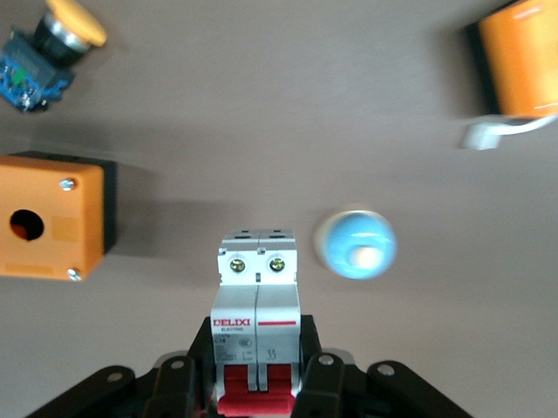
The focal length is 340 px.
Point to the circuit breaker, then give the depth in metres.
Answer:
(258, 313), 0.136 metres

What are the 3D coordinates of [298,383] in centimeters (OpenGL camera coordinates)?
(0.7, -7.2, -13.9)

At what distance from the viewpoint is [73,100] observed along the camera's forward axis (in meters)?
0.257

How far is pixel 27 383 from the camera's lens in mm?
324

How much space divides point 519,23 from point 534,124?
0.101 meters

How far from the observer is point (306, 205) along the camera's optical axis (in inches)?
11.75

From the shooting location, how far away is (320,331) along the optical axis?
1.108 ft

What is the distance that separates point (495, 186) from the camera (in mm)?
310

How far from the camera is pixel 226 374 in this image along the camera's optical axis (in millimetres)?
137

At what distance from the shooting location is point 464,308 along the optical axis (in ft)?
1.137

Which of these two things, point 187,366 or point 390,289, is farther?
point 390,289

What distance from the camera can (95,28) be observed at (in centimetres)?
22.7

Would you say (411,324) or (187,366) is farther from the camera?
(411,324)

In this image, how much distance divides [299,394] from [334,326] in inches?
10.20

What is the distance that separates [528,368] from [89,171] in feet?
1.585

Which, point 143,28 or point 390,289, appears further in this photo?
point 390,289

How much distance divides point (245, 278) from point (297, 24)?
20.3 cm

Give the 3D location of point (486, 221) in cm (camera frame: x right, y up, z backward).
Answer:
(19.6, -1.1, -32.0)
